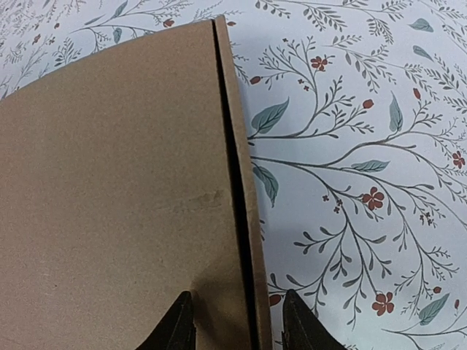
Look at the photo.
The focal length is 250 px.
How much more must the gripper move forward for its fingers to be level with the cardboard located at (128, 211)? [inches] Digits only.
1.1
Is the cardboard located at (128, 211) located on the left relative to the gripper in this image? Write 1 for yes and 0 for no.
1
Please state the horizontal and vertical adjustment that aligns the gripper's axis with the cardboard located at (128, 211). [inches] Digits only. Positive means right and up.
-2.0, 1.0
